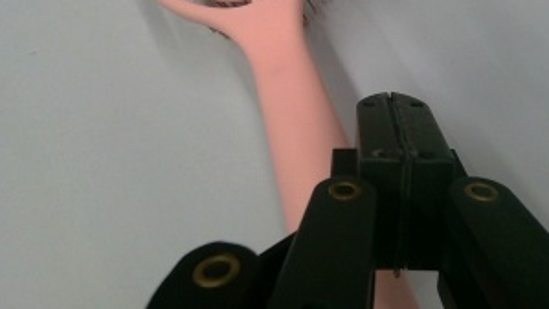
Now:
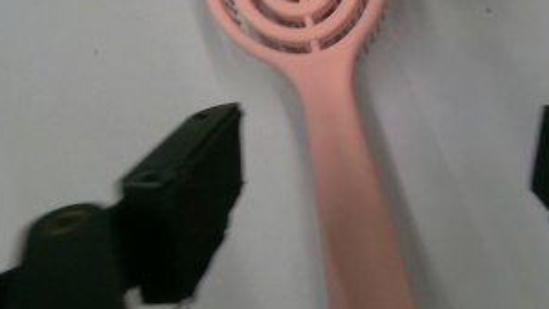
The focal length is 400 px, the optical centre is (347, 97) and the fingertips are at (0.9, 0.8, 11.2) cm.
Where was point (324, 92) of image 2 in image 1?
[270, 43]
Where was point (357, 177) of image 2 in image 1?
[315, 136]
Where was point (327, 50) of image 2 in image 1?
out of view
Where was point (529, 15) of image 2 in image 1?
out of view
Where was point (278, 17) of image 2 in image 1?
out of view
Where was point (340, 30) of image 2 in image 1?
out of view
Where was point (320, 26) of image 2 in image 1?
out of view
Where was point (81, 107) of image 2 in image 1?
[24, 115]
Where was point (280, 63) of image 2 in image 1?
[217, 20]
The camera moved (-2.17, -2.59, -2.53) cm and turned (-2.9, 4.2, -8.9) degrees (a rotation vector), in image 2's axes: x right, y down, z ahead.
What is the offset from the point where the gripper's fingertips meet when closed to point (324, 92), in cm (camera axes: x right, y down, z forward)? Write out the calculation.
Match in image 1: (270, 43)
Lens distortion: small
Corrected for the turn = (270, 43) rotated by (2.9, -4.2, 8.9) degrees = (250, 7)
Parallax in y = 7 - 92 = -85 px
Pixels from centre = 7 - 97 = -90 px
Depth = (focal length * move down - pixels from centre * move ahead) / parallax = (400 * (-2.59) - (-90) * (-2.53)) / (-85) = (-1036 - 227.7) / (-85) = -1263.7 / (-85) = 14.9 cm
Right of the camera = (x - centre x) * depth / focal length = (324 - 347) * 14.9 / 400 = -0.9 cm
Down from the camera = (y - centre y) * depth / focal length = (92 - 97) * 14.9 / 400 = -0.2 cm
From the fingertips = (right, down, depth) - fingertips = (-0.9, -0.2, 14.9) - (0.9, 0.8, 11.2) = (-1.8, -1.0, 3.7) cm
Between the fingers? no
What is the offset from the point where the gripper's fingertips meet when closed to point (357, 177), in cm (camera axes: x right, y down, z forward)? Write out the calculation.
Match in image 1: (315, 136)
Lens distortion: small
Corrected for the turn = (315, 136) rotated by (2.9, -4.2, 8.9) degrees = (281, 108)
Parallax in x = 281 - 357 = -76 px
Pixels from centre = 281 - 347 = -66 px
Depth = (focal length * move right - pixels from centre * move ahead) / parallax = (400 * (-2.17) - (-66) * (-2.53)) / (-76) = (-868 - 166.98) / (-76) = -1034.98 / (-76) = 13.6 cm
Right of the camera = (x - centre x) * depth / focal length = (357 - 347) * 13.6 / 400 = 0.3 cm
Down from the camera = (y - centre y) * depth / focal length = (177 - 97) * 13.6 / 400 = 2.7 cm
From the fingertips = (right, down, depth) - fingertips = (0.3, 2.7, 13.6) - (0.9, 0.8, 11.2) = (-0.6, 1.9, 2.4) cm
Between the fingers? no
